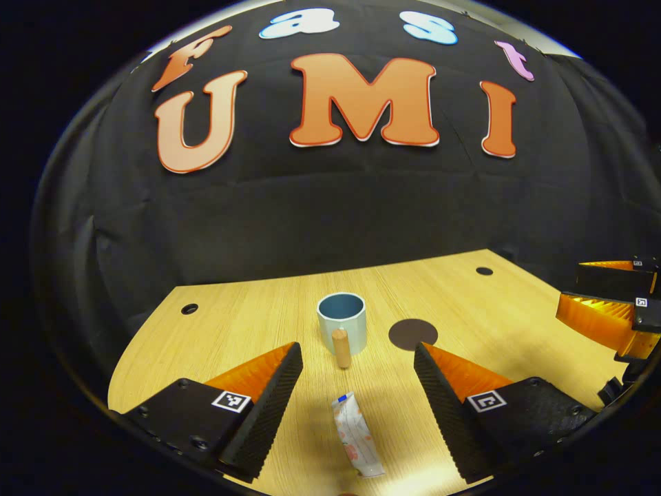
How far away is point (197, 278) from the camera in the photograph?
0.605m

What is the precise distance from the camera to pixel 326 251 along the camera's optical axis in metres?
0.582

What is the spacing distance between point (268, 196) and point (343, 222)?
8.02 inches

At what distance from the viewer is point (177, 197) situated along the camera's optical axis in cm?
50.2

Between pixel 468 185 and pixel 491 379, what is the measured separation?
24.50 inches

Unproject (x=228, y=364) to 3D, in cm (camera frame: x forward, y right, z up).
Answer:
(28.9, -17.6, -21.5)

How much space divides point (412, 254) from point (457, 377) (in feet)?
1.809

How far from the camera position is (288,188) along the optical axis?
515 millimetres

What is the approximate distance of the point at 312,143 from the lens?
47.1 cm

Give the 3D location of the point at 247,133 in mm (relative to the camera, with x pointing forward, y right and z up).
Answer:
(449, -213, 319)

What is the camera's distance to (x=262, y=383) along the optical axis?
86mm

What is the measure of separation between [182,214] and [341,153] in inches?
18.58

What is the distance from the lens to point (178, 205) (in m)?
0.511

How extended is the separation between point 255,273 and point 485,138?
0.814 meters

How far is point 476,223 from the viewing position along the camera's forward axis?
1.836 feet

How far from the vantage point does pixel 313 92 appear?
1.347 feet

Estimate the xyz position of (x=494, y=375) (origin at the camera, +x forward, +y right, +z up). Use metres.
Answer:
(0.069, 0.080, -0.073)

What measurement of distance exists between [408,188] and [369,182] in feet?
0.352
